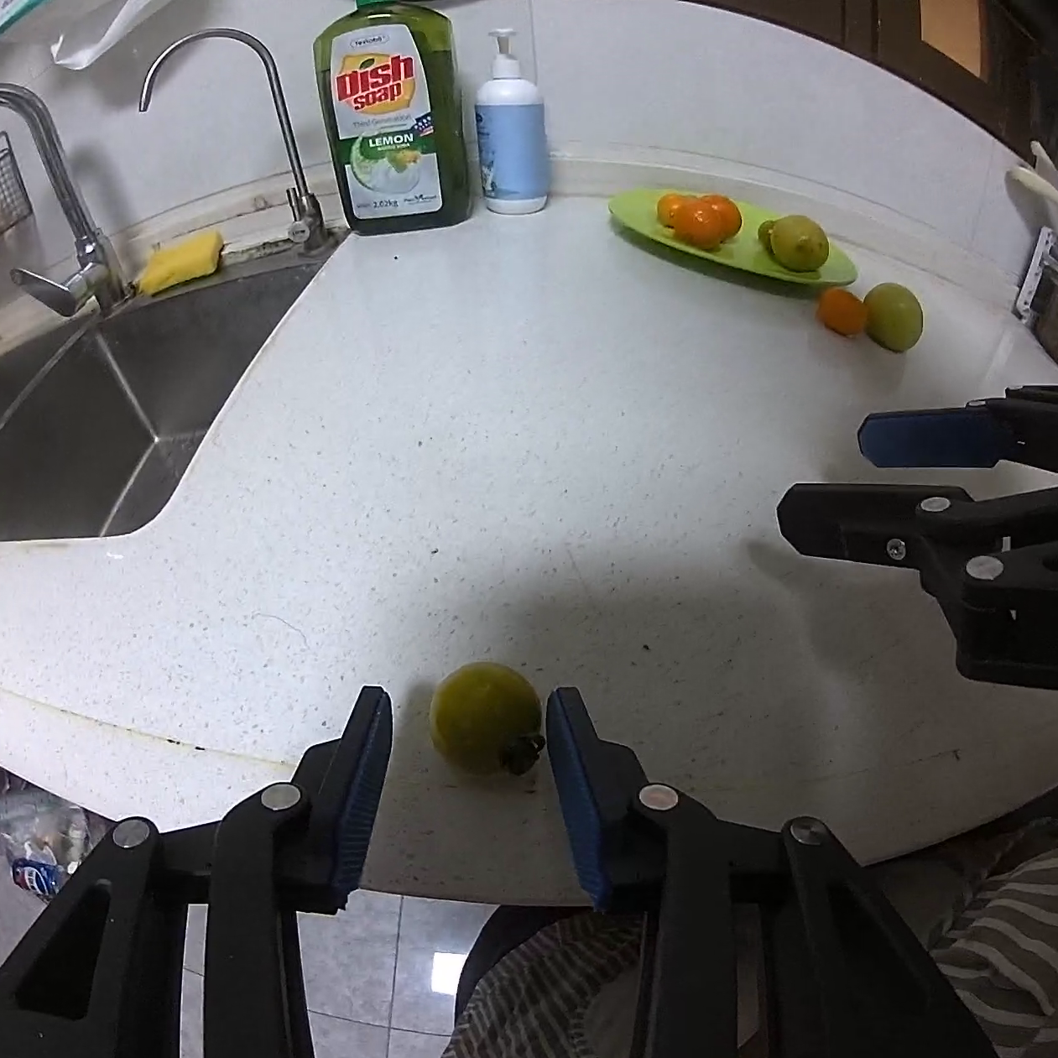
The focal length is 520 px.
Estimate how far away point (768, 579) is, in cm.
15.7
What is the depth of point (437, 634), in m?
0.158
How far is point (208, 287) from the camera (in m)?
0.417
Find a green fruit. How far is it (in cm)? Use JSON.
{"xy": [485, 710], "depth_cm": 11.0}
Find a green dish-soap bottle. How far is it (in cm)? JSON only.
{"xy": [388, 142], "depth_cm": 30.3}
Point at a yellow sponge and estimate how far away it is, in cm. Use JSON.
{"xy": [191, 259], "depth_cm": 41.7}
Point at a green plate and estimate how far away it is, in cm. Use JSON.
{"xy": [634, 210], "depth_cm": 34.8}
